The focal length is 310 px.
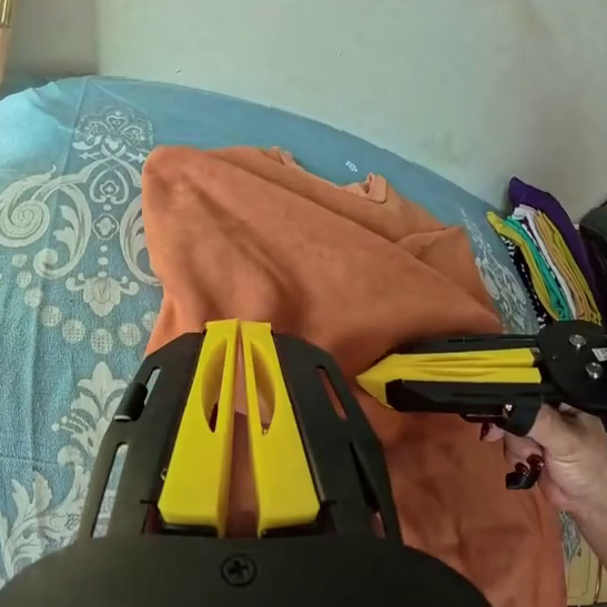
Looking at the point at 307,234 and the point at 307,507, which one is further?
the point at 307,234

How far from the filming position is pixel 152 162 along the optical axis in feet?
1.034

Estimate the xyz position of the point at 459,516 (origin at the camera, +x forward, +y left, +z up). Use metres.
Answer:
(0.329, -0.223, -0.267)

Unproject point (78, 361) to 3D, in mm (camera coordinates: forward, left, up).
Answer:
(222, 197, -48)

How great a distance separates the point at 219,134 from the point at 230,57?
0.224 metres

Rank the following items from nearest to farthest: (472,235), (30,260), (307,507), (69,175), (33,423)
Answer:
(307,507) → (33,423) → (30,260) → (69,175) → (472,235)

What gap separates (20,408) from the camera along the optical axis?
0.176 meters

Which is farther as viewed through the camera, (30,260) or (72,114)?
(72,114)

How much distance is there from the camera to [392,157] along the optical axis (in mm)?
752

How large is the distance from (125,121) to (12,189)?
213mm

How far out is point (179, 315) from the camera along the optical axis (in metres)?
0.257

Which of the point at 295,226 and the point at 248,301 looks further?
the point at 295,226

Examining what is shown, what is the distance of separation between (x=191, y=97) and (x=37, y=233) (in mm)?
410

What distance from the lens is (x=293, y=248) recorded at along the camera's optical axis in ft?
1.126

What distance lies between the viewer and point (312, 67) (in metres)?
0.578

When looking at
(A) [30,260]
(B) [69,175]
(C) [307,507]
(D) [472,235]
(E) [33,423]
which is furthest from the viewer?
(D) [472,235]

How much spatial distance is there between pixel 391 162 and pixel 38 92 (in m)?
0.760

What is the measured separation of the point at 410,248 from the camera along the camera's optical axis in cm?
46.5

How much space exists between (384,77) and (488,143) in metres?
0.469

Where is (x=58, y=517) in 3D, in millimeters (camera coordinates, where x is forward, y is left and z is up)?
(152, 185, -168)

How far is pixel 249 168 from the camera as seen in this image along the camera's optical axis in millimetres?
393

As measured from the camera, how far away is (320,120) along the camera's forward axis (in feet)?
2.277

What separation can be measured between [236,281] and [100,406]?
0.562ft
